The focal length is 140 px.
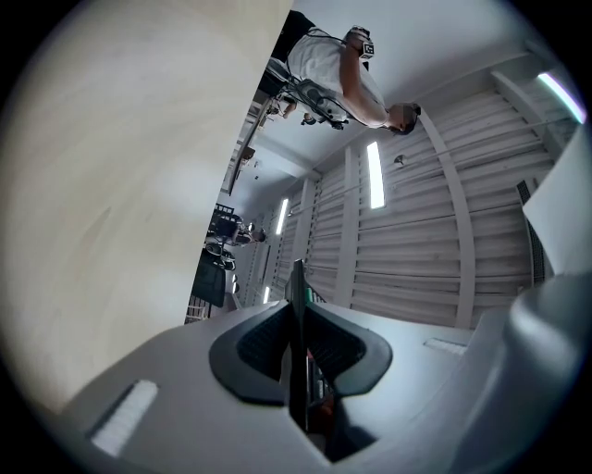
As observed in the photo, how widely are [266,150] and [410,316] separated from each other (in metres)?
4.505

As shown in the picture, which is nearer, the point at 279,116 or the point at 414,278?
the point at 414,278

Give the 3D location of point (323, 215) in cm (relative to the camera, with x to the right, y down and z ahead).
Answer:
(78.7, -53.5, 371.5)

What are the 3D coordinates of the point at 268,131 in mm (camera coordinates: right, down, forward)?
(-641, -2585, 3001)

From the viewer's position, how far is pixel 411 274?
1565 millimetres

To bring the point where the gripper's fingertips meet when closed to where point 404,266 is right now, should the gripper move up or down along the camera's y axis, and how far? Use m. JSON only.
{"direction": "down", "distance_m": 0.399}

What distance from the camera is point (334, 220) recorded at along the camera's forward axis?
3274 mm

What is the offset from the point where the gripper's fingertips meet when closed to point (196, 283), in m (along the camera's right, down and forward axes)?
(-0.840, 0.364, 0.900)

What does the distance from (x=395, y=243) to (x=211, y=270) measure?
8.195ft

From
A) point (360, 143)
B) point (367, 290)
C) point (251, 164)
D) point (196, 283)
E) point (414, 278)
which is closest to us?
point (196, 283)

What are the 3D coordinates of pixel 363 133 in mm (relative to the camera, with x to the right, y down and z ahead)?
(1566, -2277, 2535)

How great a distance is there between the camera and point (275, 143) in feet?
11.003

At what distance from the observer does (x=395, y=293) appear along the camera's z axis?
1.676 m

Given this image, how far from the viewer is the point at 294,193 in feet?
18.204

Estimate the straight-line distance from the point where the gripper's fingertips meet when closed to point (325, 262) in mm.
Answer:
3197

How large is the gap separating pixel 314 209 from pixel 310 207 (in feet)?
0.869

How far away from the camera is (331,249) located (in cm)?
310.4

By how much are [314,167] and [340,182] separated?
106.9 centimetres

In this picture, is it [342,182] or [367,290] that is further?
[342,182]

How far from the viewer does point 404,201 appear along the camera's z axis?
1.883 metres

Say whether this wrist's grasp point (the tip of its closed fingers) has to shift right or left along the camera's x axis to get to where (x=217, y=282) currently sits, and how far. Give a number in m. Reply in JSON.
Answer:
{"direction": "left", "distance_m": 0.740}

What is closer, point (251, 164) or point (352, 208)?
point (352, 208)

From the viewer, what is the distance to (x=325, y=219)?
11.806 feet

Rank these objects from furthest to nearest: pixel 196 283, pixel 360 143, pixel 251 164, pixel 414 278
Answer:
pixel 251 164
pixel 360 143
pixel 414 278
pixel 196 283

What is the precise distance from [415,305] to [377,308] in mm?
585

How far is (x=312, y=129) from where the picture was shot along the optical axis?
2.766 meters

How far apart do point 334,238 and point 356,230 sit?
2.100 feet
